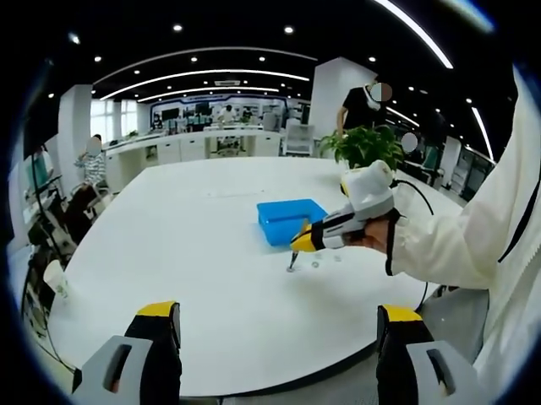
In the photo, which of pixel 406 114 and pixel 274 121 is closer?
pixel 274 121

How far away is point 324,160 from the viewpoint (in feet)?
4.07

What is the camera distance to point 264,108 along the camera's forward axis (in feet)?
15.67

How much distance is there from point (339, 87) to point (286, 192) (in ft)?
9.49

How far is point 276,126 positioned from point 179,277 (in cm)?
340.6

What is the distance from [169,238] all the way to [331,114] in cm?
326.3

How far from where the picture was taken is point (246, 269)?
0.34 meters

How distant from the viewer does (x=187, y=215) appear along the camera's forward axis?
0.48 metres

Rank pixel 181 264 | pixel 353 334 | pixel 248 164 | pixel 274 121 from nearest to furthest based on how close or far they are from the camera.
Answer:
pixel 353 334 → pixel 181 264 → pixel 248 164 → pixel 274 121

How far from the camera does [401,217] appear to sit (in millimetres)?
236

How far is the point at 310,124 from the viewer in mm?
3441

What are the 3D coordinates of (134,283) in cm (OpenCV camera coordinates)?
(-29.5, 13.0, 25.3)

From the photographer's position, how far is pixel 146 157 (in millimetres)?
2917

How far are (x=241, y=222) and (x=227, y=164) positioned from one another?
0.59m

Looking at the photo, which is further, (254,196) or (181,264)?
(254,196)

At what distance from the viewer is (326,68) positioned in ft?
8.04

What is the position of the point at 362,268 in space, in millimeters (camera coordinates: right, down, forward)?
(183, 112, 363)

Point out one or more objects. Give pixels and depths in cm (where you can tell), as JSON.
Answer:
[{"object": "blue container", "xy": [292, 219], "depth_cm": 51.0}, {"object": "potted plant", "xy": [363, 143], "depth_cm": 62.3}, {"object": "paper cup", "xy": [58, 279]}, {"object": "table", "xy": [212, 229], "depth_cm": 43.9}, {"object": "tweezers", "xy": [293, 259]}]
